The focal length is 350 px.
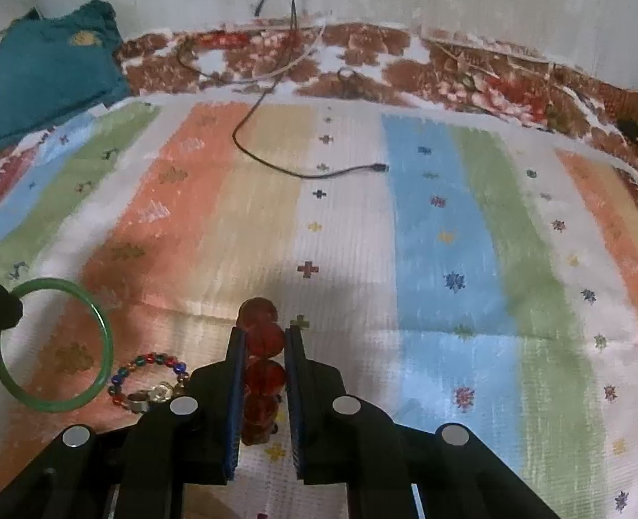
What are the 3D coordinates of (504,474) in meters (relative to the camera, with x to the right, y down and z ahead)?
(0.041, 0.044, 0.056)

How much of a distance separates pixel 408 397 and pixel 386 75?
612 millimetres

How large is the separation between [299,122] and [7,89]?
0.728 metres

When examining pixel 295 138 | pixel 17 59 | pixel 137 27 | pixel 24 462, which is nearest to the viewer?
pixel 24 462

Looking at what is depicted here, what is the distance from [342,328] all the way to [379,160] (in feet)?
0.845

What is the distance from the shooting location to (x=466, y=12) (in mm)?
665

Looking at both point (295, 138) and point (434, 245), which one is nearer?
point (434, 245)

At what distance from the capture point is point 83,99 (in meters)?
0.556

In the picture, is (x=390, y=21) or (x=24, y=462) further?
(x=390, y=21)

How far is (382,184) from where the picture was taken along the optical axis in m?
0.419

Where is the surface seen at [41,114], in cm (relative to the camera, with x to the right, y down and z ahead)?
(-57.5, -31.3, 52.2)

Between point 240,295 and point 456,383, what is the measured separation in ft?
0.667

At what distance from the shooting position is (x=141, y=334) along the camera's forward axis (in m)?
0.277

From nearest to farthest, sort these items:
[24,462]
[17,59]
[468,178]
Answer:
[24,462], [468,178], [17,59]

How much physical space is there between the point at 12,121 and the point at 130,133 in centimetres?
36.0

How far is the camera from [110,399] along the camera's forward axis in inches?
9.20

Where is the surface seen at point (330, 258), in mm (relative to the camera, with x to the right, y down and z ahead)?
(11, -1, 341)

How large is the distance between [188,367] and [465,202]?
36.0 centimetres

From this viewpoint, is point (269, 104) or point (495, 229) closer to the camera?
point (495, 229)

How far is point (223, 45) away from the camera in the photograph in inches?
27.78

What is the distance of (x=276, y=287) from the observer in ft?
1.045

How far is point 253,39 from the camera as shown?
0.724m

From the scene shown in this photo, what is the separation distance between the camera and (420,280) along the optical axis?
0.326m
